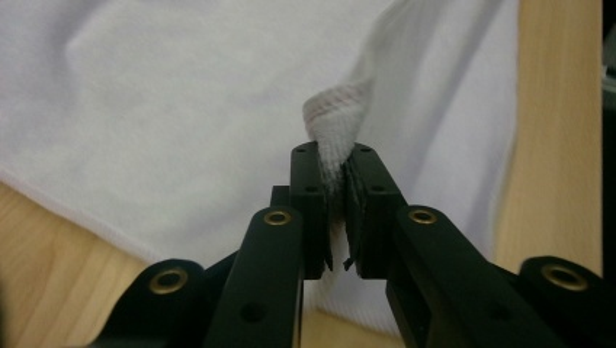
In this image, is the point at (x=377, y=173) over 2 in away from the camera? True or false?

true

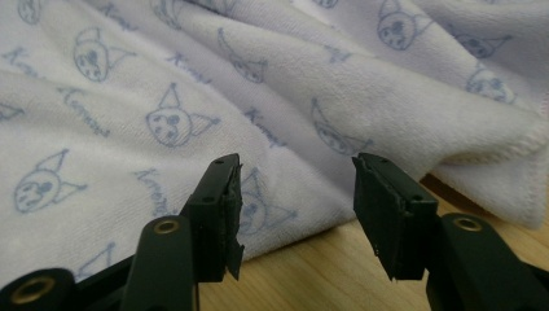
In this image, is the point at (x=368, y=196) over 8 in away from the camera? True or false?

false

